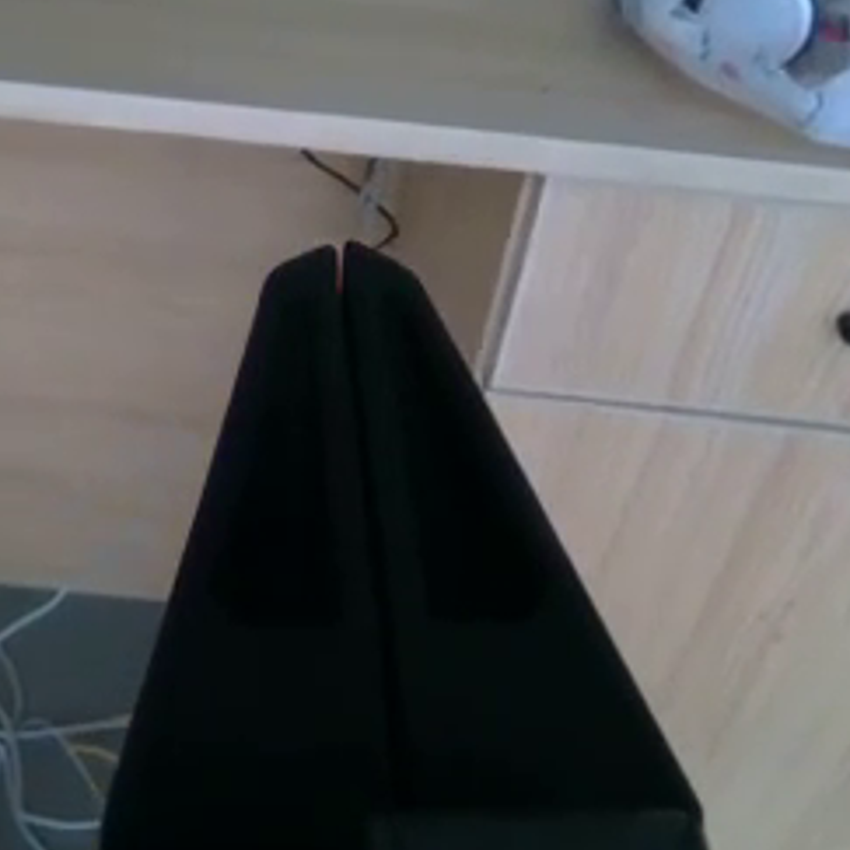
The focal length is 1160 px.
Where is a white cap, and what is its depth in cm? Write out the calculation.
Position in the image: (760, 8)
Edge pixels: (697, 4), (815, 19)
Size in pixels = √((815 − 697)² + (19 − 4)²) = 119 px
Real size ≈ 5.8 cm
Distance from the camera = focal length × real size / size in pixels = 1160 × 5.8 / 119 = 56.5 cm
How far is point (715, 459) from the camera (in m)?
0.643
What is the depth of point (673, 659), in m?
0.750
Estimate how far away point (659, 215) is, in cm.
54.8
